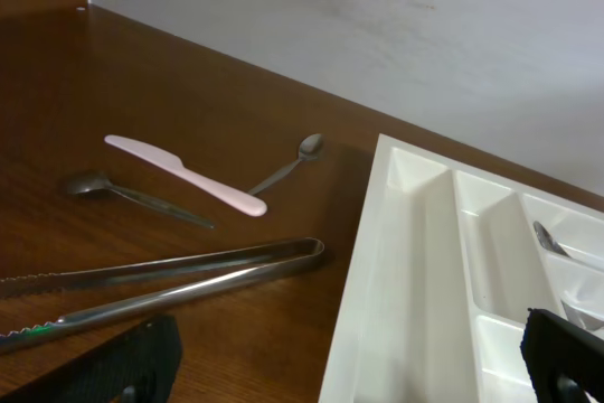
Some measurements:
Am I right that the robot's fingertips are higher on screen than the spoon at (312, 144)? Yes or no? No.
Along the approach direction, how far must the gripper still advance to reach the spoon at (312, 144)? Measured along the approach axis, the fingertips are short of the spoon at (312, 144) by 37.6 centimeters.
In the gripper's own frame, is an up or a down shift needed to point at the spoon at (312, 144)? To aim directly at the spoon at (312, 144), the end effector must shift, in its own frame, down.
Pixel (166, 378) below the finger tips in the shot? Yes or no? Yes.
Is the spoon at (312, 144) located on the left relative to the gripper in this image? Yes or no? yes
